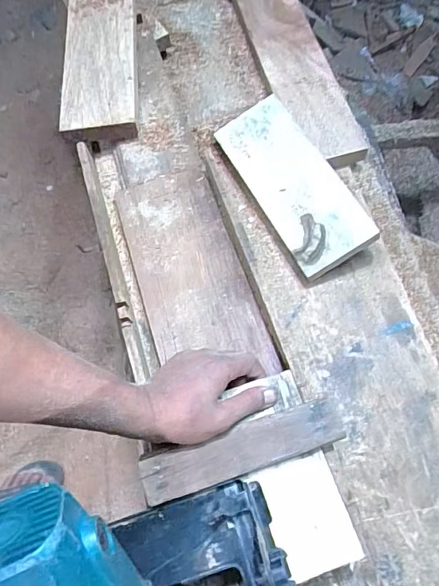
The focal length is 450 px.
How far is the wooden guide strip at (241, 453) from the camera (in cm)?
42.7
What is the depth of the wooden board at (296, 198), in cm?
63.8
